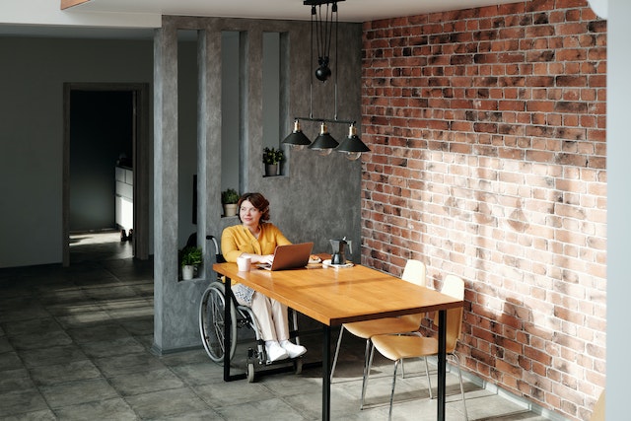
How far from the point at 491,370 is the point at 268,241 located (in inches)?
69.7

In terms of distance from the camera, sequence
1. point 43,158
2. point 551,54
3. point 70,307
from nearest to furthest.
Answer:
point 551,54 < point 70,307 < point 43,158

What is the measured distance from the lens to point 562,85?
487 cm

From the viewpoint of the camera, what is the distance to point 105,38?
31.4 feet

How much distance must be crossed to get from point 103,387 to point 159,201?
1.40 metres

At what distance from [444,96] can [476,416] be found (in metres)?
2.16

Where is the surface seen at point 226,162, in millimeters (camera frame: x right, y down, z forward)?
(-963, -521, 9312)

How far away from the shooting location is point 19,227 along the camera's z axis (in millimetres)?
9656

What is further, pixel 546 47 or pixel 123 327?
pixel 123 327

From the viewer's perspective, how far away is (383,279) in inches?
217

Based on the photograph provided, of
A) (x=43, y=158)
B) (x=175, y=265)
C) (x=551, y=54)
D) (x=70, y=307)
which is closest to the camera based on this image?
(x=551, y=54)

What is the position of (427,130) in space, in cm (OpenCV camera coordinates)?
(80, -57, 614)

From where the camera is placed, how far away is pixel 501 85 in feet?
17.6

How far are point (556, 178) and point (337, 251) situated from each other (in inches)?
63.5

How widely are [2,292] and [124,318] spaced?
5.65 feet

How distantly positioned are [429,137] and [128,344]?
2.79 m

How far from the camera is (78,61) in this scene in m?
9.76

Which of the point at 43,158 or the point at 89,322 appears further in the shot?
the point at 43,158

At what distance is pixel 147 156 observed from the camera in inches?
402

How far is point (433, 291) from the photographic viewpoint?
17.0 feet

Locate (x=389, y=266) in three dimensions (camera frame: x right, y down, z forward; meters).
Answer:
(0.58, 0.44, 6.70)

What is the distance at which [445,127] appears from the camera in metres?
5.94

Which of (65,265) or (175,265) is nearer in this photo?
(175,265)
